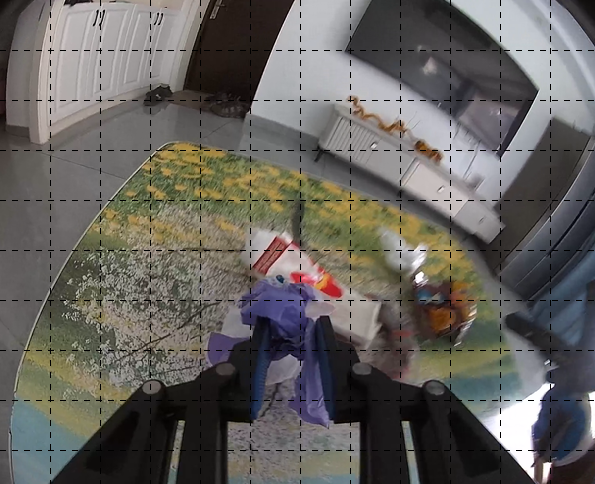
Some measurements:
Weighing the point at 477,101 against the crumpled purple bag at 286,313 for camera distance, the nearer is the crumpled purple bag at 286,313.
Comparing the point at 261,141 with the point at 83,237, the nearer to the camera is the point at 83,237.
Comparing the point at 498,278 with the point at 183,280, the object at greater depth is the point at 498,278.
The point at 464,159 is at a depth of one hundred sixty-seven centimetres.
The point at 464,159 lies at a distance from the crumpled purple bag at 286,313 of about two hundred twenty-six centimetres.
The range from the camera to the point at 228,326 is sixteen centimetres.
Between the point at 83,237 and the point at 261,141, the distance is one hundred fifty-eight centimetres.
